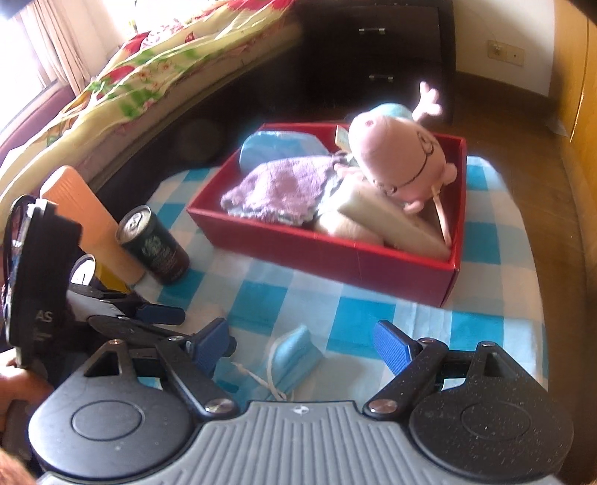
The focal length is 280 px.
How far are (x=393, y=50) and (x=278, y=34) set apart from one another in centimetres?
38.6

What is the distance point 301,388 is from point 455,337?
0.471ft

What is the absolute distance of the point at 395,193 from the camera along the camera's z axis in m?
0.208

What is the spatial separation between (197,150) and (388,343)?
2.292ft

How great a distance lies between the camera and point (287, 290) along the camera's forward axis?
11.33 inches

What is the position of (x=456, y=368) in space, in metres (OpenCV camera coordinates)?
(0.054, 0.037, 0.080)

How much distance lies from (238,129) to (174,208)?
442mm

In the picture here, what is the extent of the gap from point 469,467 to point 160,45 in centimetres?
106.9

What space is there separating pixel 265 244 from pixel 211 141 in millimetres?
544

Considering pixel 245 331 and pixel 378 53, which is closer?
pixel 245 331

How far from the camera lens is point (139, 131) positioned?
19.30 inches

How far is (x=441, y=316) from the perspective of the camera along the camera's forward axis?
8.96 inches

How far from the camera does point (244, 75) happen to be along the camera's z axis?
0.672m

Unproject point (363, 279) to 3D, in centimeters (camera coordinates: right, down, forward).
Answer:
(5.8, 1.8, 25.0)

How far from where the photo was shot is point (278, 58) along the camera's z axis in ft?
2.463

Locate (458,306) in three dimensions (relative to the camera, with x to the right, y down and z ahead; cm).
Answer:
(14.7, 4.4, 22.8)

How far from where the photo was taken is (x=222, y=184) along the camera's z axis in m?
0.334

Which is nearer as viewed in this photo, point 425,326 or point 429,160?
point 429,160

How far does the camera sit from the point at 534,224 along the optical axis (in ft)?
1.719

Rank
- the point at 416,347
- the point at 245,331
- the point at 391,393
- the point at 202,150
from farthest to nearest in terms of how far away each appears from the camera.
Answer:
the point at 202,150, the point at 245,331, the point at 416,347, the point at 391,393

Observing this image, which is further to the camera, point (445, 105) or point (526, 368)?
point (445, 105)

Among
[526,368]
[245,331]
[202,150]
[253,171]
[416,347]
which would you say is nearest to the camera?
[416,347]

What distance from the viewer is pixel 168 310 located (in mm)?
255
